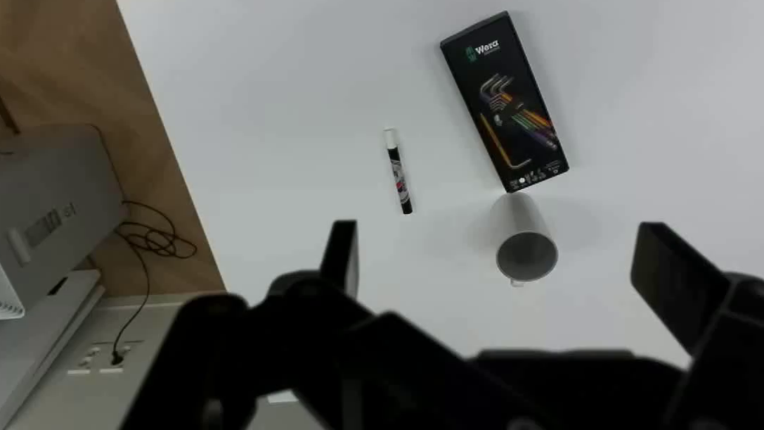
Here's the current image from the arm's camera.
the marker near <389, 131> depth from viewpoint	78.0 cm
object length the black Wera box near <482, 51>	24.8 cm
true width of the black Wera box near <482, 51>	9.7 cm
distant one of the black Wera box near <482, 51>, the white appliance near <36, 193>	the white appliance
